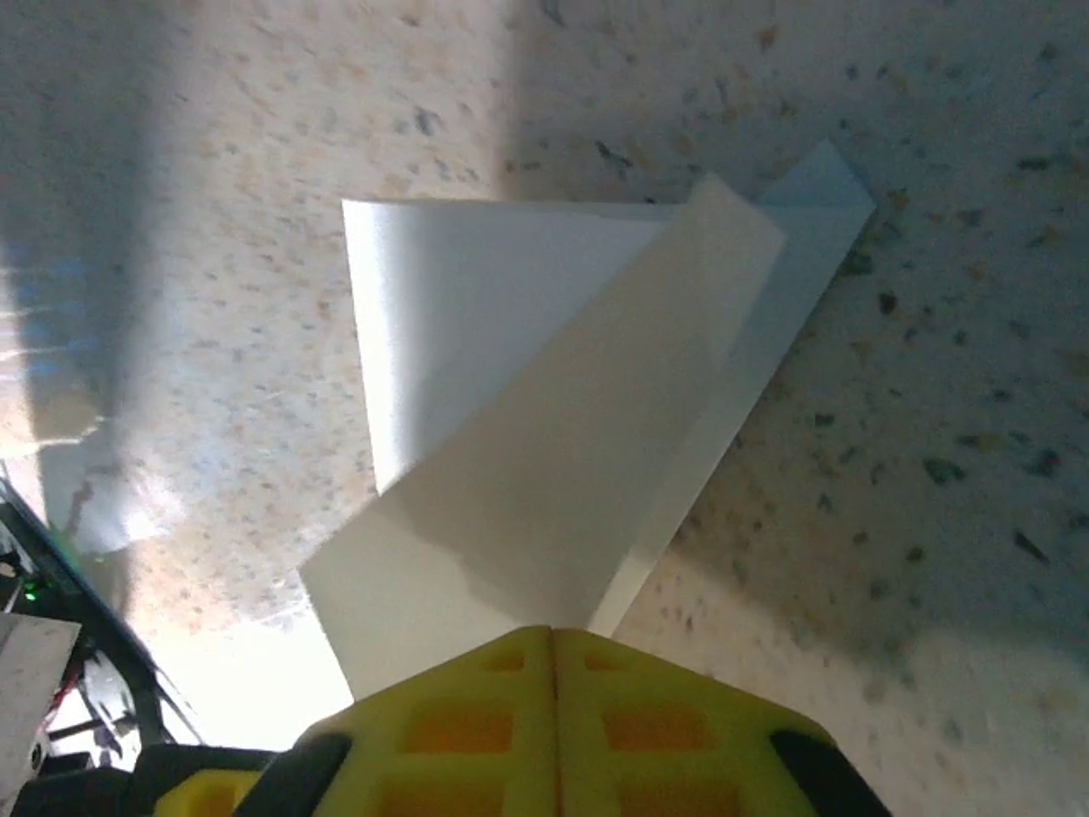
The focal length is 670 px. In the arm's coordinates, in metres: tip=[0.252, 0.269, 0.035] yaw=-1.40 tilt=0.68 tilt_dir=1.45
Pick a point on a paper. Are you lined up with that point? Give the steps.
Paper: at (569, 358)
Going straight down, the gripper lands at: (639, 595)
Error right in the image ≈ -0.010 m
Error up in the image ≈ 0.040 m
Image right, in the arm's axes = (cos(yaw), sin(yaw)) = (cos(-1.40), sin(-1.40)) = (0.170, -0.985)
Image up, in the arm's axes = (-sin(yaw), cos(yaw)) = (0.985, 0.170)
Move = error right · image right + error up · image up = -0.010 · (0.170, -0.985) + 0.040 · (0.985, 0.170) = (0.038, 0.017) m
Target = tip + move = (0.252, 0.269) + (0.038, 0.017) = (0.290, 0.286) m
Length of the move = √(0.038² + 0.017²) = 0.042 m
Lined up (within 0.02 m)? 0.042 ≥ 0.02, so no
